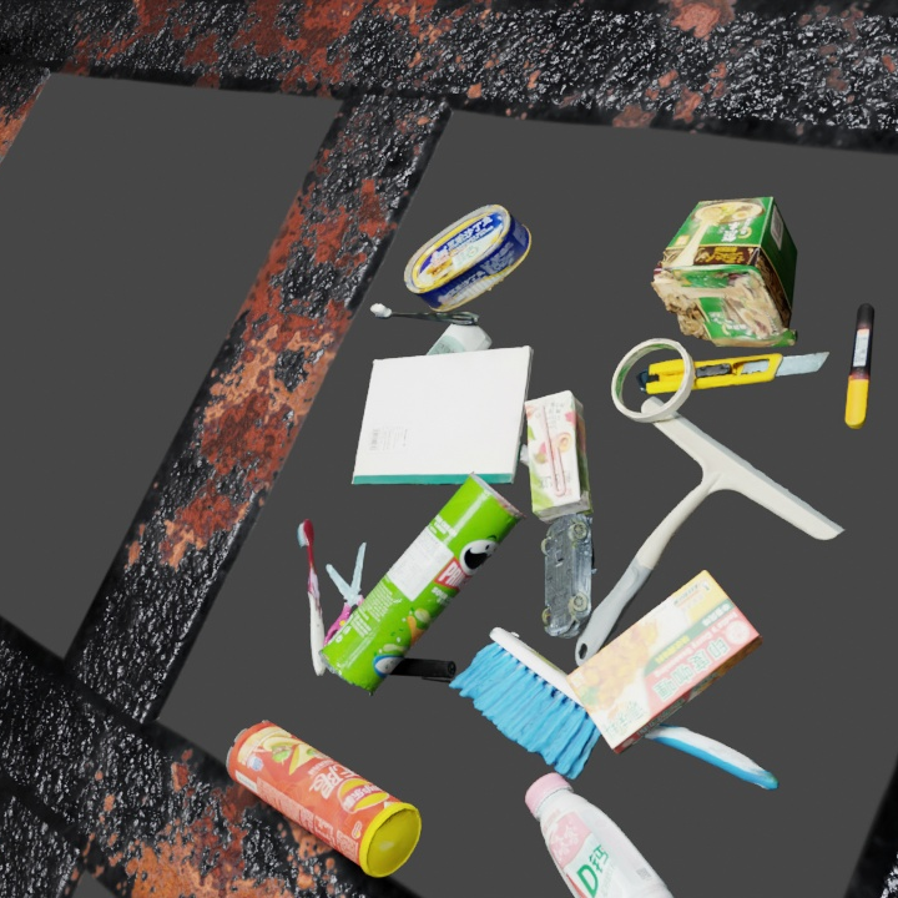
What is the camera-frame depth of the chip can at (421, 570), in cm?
113.5
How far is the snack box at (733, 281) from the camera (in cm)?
107.8
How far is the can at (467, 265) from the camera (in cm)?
129.9
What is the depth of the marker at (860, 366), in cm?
102.5
